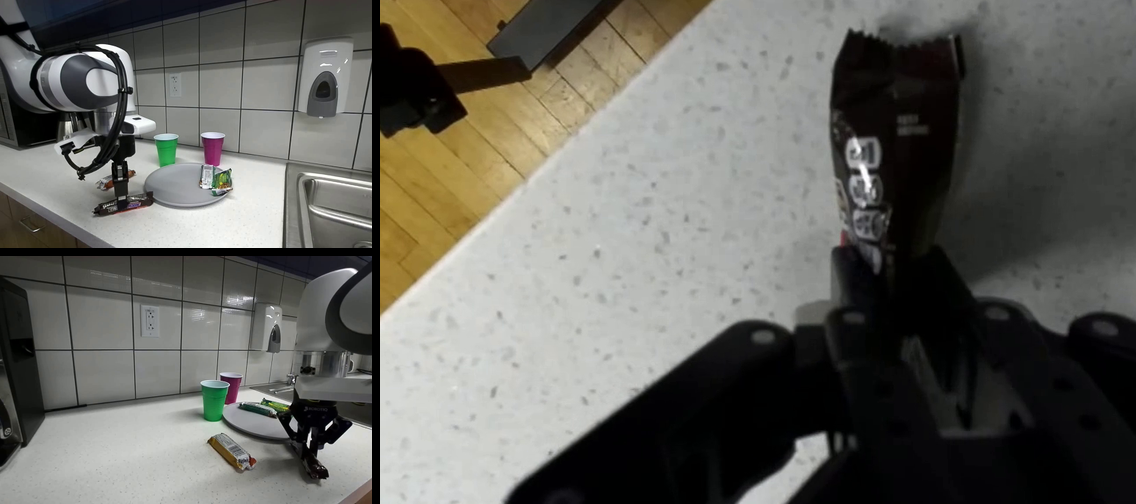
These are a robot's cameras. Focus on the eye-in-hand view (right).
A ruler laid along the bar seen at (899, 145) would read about five centimetres.
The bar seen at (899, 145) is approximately three centimetres in width.
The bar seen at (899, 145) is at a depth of fourteen centimetres.
